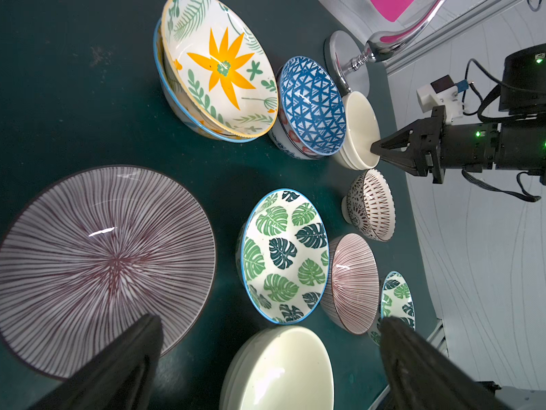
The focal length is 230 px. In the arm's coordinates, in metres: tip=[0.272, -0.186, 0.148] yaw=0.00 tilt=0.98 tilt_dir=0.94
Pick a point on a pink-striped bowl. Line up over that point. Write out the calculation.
Pink-striped bowl: at (350, 301)
Spot straight below the gripper: (187, 304)
Error right in the picture: about 0.244 m
Error up in the picture: about -0.022 m
Picture right, in the arm's axes = (cos(yaw), sin(yaw)) = (cos(0.00), sin(0.00)) = (1.000, 0.000)
Picture up, in the arm's axes = (-sin(yaw), cos(yaw)) = (0.000, 1.000)
Move = error right * picture right + error up * picture up = 0.244 * (1.000, 0.000) + (-0.022) * (0.000, 1.000) = (0.244, -0.022) m
Goal = tip + move = (0.272, -0.186) + (0.244, -0.022) = (0.516, -0.208) m
Length of the move = sqrt(0.244^2 + (-0.022)^2) = 0.245 m
Lined up to begin with (within 0.02 m)? 0.245 >= 0.02, so no
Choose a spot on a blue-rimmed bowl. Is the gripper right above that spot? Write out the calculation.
Blue-rimmed bowl: at (282, 246)
Spot straight below the gripper: (187, 304)
Error right in the picture: about 0.127 m
Error up in the picture: about 0.044 m
Picture right, in the arm's axes = (cos(yaw), sin(yaw)) = (cos(0.00), sin(0.00)) = (1.000, 0.000)
Picture up, in the arm's axes = (-sin(yaw), cos(yaw)) = (0.000, 1.000)
Move = error right * picture right + error up * picture up = 0.127 * (1.000, 0.000) + 0.044 * (0.000, 1.000) = (0.127, 0.044) m
Goal = tip + move = (0.272, -0.186) + (0.127, 0.044) = (0.399, -0.142) m
Length of the move = sqrt(0.127^2 + 0.044^2) = 0.134 m
Lined up (within 0.02 m)? 0.134 >= 0.02, so no
